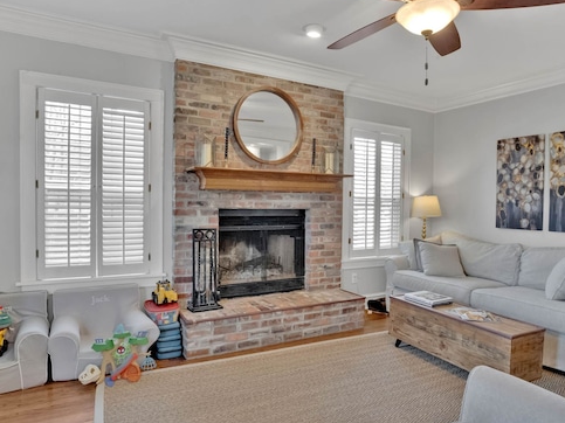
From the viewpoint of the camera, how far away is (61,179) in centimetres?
333

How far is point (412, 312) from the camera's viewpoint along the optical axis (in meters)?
3.44

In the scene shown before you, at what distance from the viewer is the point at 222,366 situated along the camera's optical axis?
3169mm

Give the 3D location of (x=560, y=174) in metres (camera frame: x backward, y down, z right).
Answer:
(-4.11, -0.38, 2.90)

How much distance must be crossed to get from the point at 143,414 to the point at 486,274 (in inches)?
143

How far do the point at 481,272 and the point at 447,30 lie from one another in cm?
287

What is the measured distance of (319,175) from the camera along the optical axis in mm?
4267

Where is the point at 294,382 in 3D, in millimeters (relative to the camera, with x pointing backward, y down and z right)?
(-2900, 1253, 87)

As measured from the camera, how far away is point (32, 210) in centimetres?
325

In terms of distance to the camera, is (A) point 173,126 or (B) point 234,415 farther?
(A) point 173,126

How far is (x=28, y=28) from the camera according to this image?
3202mm

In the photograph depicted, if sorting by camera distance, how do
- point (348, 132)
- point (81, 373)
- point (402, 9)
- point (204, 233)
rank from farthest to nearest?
point (348, 132) > point (204, 233) > point (81, 373) > point (402, 9)

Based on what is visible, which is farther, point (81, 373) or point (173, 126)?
point (173, 126)

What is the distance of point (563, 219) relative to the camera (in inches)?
160

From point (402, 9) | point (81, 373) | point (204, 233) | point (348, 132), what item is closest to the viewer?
point (402, 9)

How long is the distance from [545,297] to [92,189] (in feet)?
13.1

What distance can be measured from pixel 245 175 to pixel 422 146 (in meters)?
2.82

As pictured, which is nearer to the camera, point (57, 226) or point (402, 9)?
point (402, 9)

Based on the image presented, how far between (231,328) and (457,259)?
104 inches

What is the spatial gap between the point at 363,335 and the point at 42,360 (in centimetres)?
270

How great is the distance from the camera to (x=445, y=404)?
2591mm

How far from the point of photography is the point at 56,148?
3.31 meters

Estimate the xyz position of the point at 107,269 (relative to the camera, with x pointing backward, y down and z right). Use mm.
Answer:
(-3507, 506, -1530)
